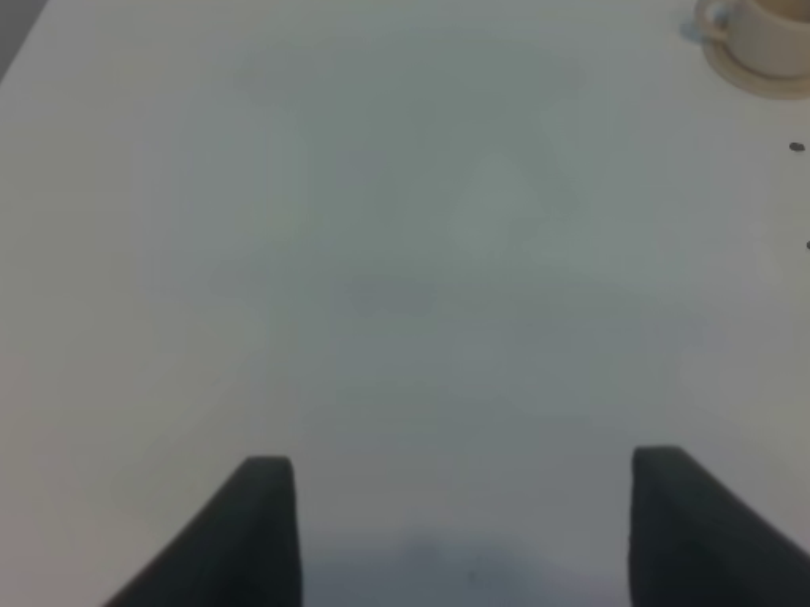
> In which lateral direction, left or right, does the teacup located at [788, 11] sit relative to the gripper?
right
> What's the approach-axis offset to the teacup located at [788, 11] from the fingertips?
34.7 centimeters
